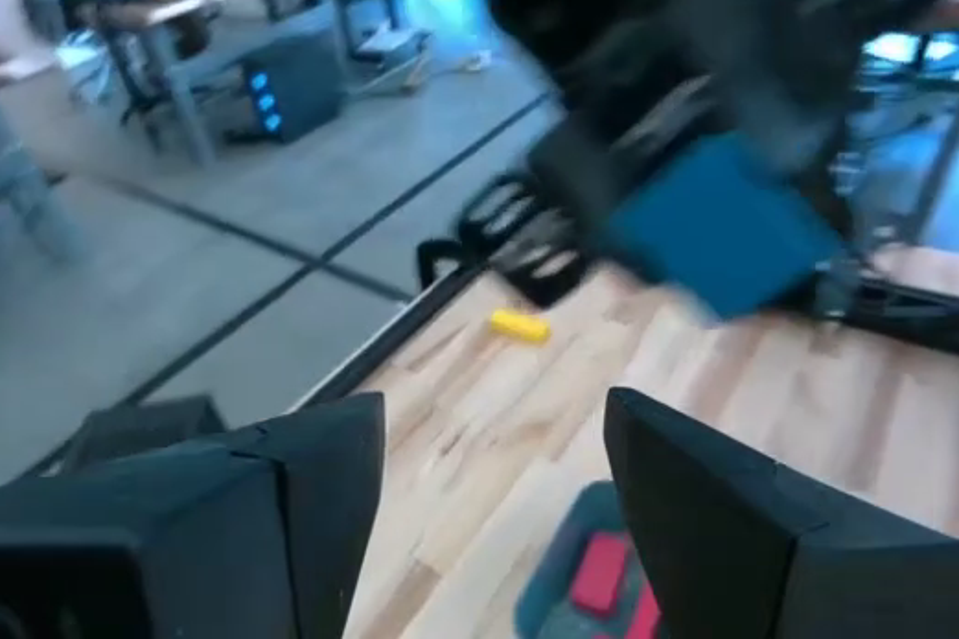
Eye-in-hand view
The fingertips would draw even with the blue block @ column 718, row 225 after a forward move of 4.0 cm.
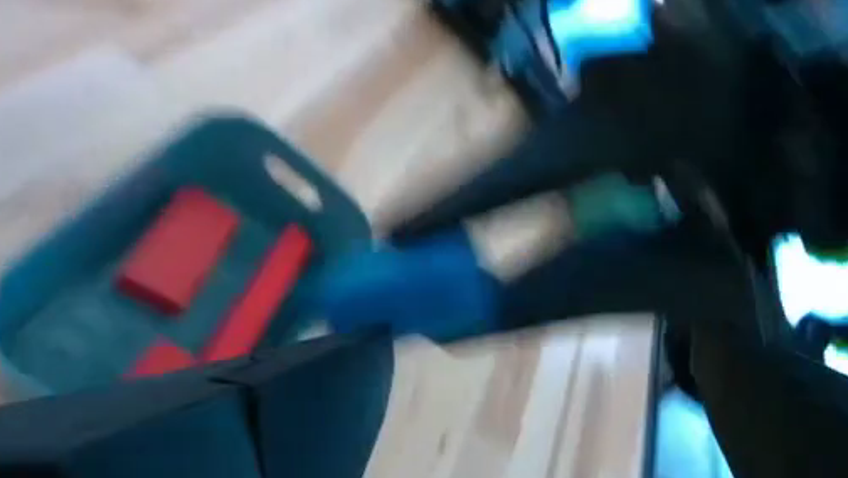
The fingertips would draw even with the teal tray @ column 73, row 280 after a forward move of 12.1 cm.
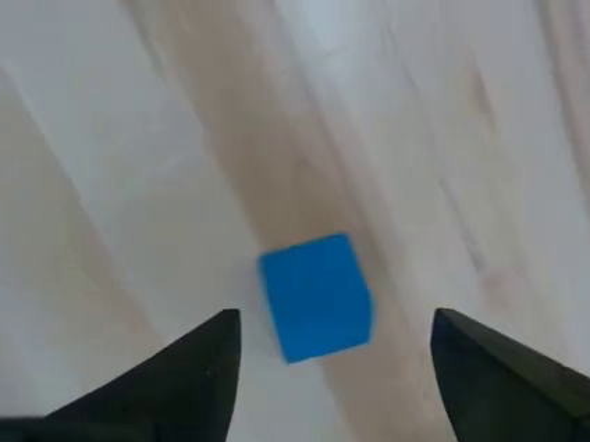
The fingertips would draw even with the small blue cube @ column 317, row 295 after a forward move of 3.5 cm.
